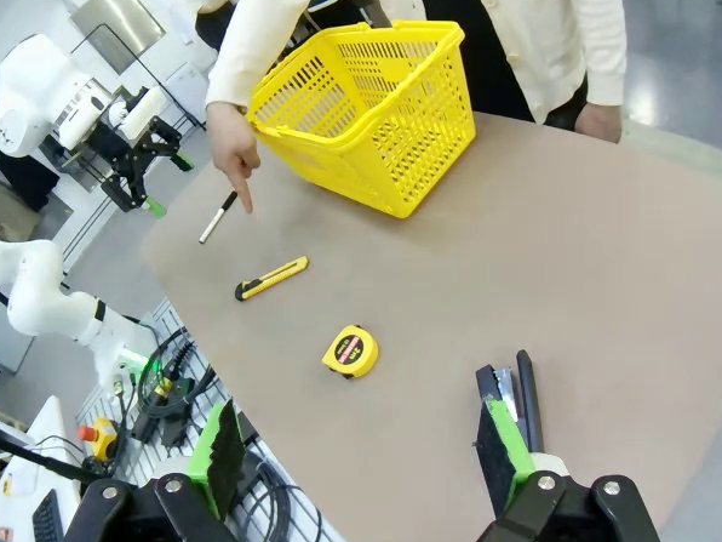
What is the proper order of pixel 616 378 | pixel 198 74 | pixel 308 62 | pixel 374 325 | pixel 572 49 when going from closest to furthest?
pixel 616 378
pixel 374 325
pixel 572 49
pixel 308 62
pixel 198 74

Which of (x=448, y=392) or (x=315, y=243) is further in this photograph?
(x=315, y=243)

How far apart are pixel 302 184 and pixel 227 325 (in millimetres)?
300

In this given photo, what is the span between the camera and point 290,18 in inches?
22.87

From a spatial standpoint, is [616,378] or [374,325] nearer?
[616,378]

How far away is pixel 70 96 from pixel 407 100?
17.16 inches

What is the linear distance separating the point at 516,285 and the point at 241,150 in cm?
41.0

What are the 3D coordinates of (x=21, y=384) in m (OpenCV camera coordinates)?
(-3.447, 1.155, 3.408)

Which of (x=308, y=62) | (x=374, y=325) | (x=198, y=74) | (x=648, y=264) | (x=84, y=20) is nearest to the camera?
(x=648, y=264)

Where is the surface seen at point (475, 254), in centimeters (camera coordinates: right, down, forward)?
(14.2, -2.1, 53.5)

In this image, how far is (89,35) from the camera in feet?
10.187

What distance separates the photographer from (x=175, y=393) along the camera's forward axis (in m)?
0.863

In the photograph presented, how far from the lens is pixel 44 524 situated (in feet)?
2.438

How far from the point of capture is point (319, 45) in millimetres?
732

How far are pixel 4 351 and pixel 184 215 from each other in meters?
4.409

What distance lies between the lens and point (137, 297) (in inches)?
111.29

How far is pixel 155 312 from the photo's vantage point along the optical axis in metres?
1.094

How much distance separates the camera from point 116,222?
155.90 inches

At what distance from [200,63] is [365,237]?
4.148 meters

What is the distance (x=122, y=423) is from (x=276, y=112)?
0.763 metres

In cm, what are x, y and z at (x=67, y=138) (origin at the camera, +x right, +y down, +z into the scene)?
(-37.1, -16.8, 45.2)

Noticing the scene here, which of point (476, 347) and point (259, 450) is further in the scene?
point (259, 450)

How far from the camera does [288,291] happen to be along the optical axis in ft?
2.183
